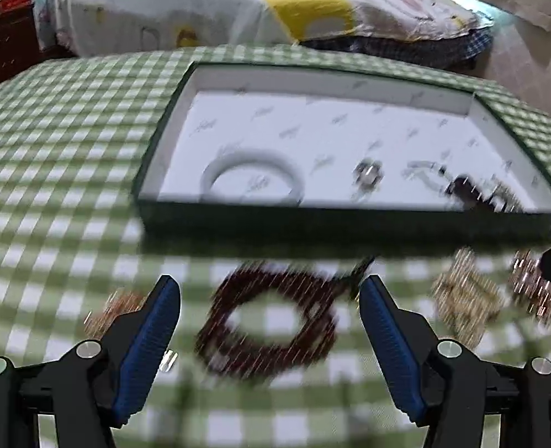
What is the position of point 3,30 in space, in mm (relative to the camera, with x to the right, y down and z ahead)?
(-1514, -1029, 1190)

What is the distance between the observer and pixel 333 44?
0.587 m

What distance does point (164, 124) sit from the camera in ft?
0.763

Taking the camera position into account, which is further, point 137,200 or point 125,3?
point 125,3

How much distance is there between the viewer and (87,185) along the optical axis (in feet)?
0.737

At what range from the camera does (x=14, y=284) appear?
160 millimetres

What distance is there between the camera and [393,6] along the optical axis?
77.5 cm

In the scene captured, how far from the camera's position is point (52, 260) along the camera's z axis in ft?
0.580

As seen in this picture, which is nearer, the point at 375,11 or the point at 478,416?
the point at 478,416

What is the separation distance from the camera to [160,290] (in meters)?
0.105

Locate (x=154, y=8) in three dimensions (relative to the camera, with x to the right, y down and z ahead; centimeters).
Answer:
(-28.7, -50.3, 65.0)

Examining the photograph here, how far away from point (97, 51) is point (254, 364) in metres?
1.293

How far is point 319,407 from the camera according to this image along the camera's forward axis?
0.138 meters

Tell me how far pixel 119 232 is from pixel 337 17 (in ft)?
1.884

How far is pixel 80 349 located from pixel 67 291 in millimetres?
115

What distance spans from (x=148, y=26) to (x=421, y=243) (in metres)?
0.810

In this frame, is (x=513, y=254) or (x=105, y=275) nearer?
(x=105, y=275)
